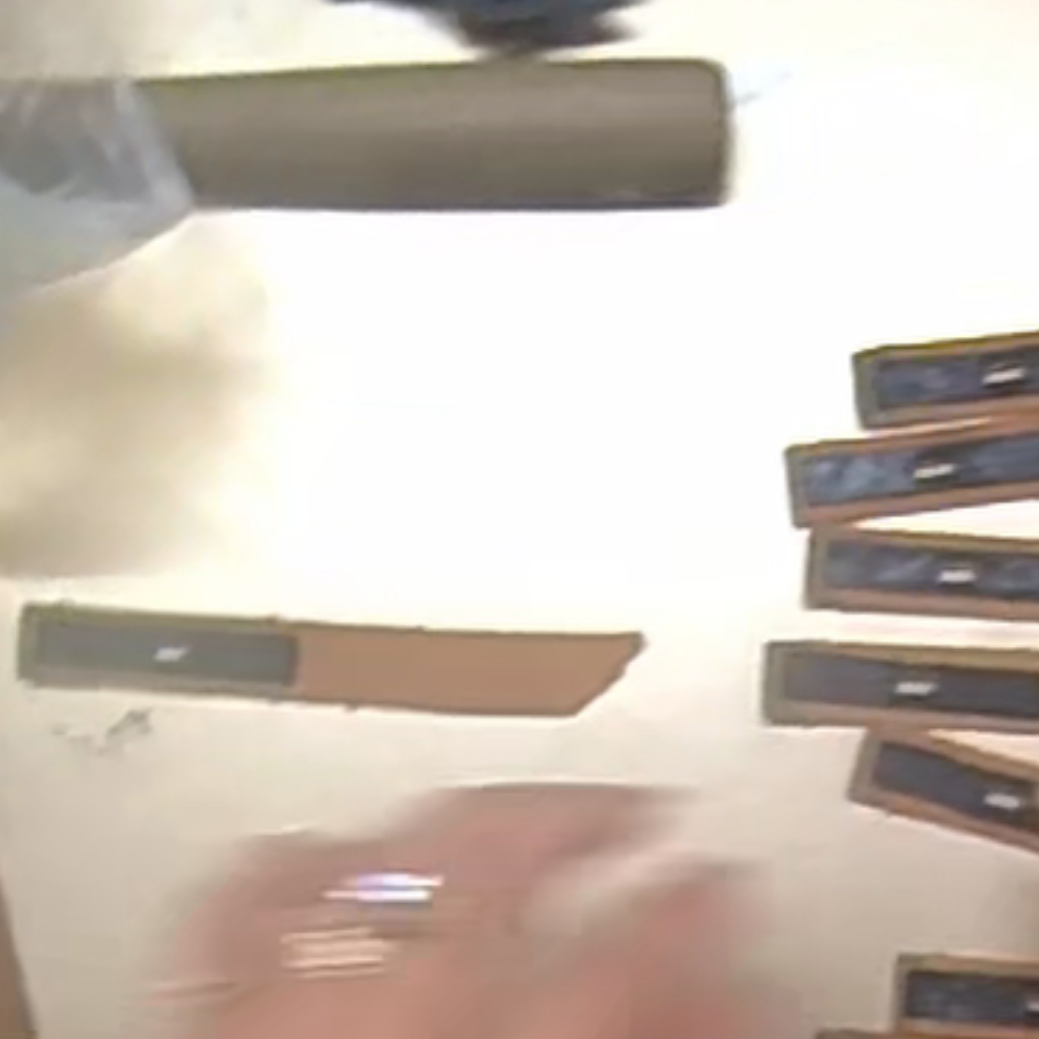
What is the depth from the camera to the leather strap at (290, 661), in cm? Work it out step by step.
Edges: (14, 645), (620, 680)
Actual size parallel to the image plane: about 12.2 cm
Size in pixels = sqrt((620 - 14)^2 + (680 - 645)^2) = 607 px
Focal length: about 1890 px
Distance = focal length * actual size / size in pixels = 1890 * 12.2 / 607 = 38.0 cm
